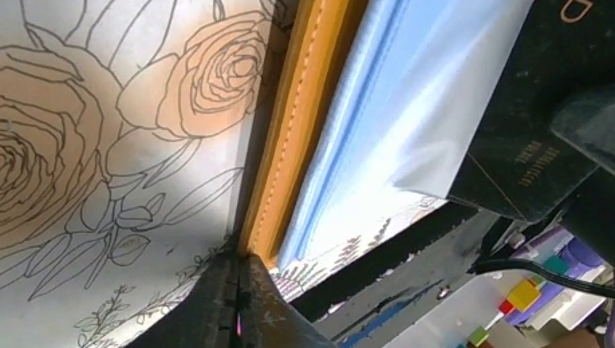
<question>Is the spot at pixel x=98, y=68 more in the foreground than the spot at pixel x=468, y=178?</question>
<answer>Yes.</answer>
<question>I'd like the distance from the camera to the spot at pixel x=398, y=113. Use m. Just the number.</question>
<answer>0.138</answer>
<question>Checking: how far is the spot at pixel x=374, y=320 from my camera right now in m? Just the number.</question>
<answer>0.317</answer>
<question>What is the depth value of the spot at pixel x=539, y=216 in m? Just the number.</question>
<answer>0.186</answer>
<question>How far off is the spot at pixel x=140, y=139 from the spot at pixel x=566, y=157 in m? Just the number.</question>
<answer>0.126</answer>
<question>Determine whether the spot at pixel x=566, y=157 is located at a distance greater than 0.07 metres from the camera.</question>
<answer>Yes.</answer>
